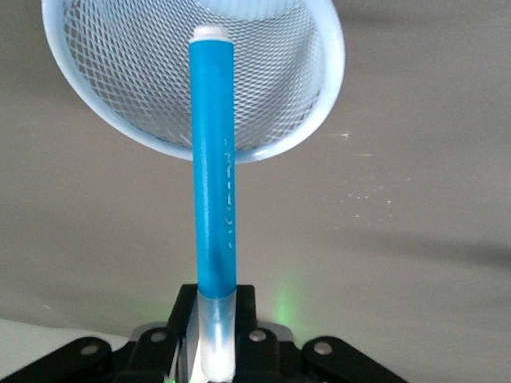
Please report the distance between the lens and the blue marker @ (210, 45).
Somewhere near 12 centimetres.
